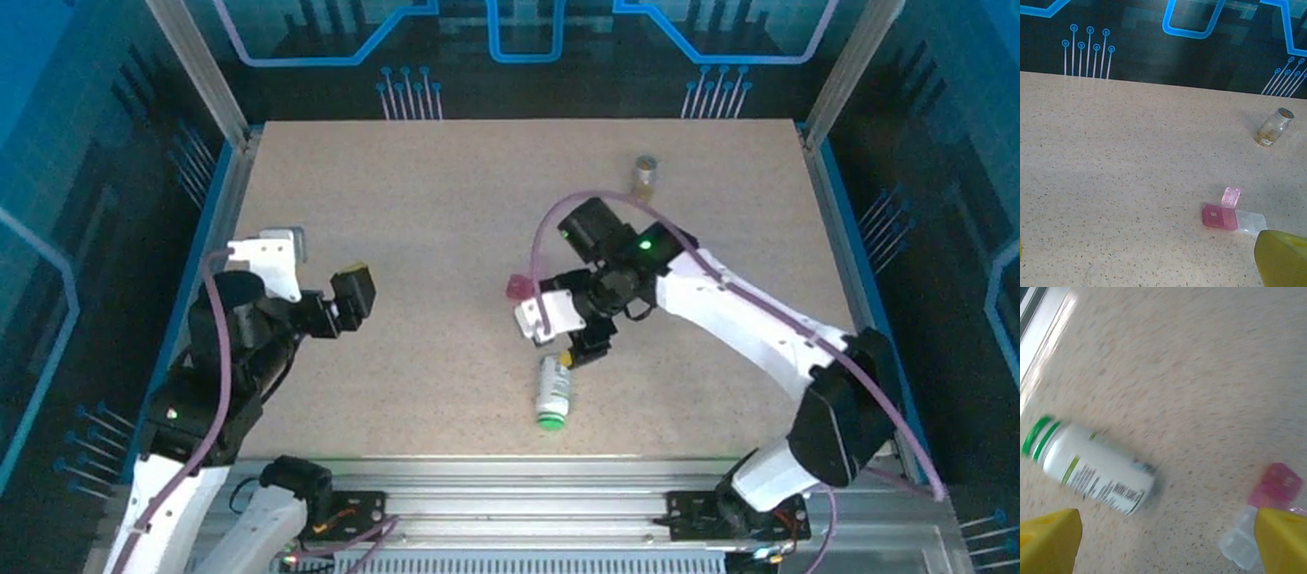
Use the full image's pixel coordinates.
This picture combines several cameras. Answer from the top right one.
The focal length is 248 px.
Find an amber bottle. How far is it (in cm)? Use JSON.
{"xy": [1272, 126], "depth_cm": 58.4}
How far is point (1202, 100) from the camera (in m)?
0.70
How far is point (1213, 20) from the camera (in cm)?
59.2
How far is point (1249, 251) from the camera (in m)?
0.43
